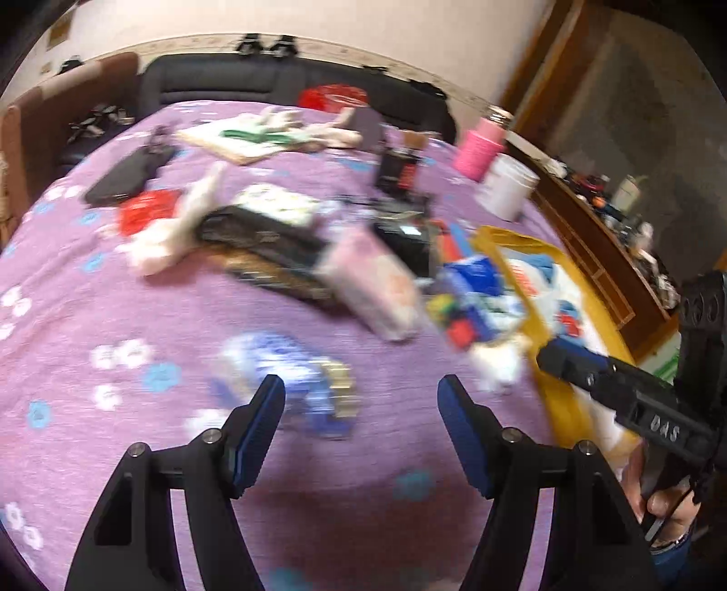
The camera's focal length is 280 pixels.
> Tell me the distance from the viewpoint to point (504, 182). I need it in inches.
16.1 inches
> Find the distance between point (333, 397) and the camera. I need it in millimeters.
147 millimeters
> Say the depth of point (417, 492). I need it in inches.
5.6 inches
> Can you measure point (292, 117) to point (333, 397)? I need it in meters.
0.490 meters
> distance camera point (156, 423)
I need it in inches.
4.6 inches
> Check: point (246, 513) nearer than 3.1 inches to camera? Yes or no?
no
